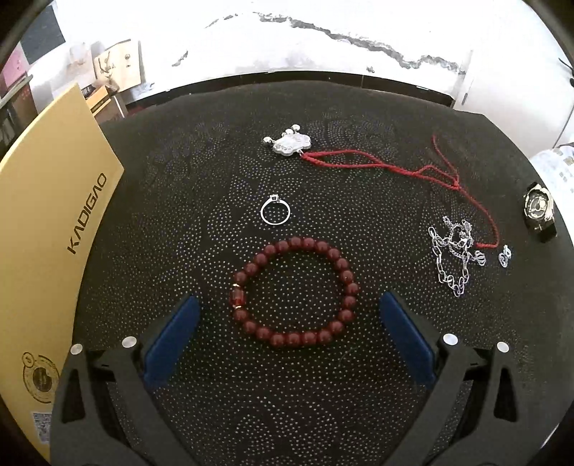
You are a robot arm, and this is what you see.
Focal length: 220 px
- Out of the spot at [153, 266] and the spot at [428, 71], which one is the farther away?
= spot at [428, 71]
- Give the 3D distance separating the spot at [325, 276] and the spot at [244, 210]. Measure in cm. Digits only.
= 6.7
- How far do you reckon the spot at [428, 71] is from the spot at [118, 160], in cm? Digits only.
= 181.2
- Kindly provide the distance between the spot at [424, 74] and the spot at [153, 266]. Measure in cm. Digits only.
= 182.3
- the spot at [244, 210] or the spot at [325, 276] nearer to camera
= spot at [325, 276]
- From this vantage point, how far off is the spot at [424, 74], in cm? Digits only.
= 104.3
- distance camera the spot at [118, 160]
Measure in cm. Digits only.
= 15.4
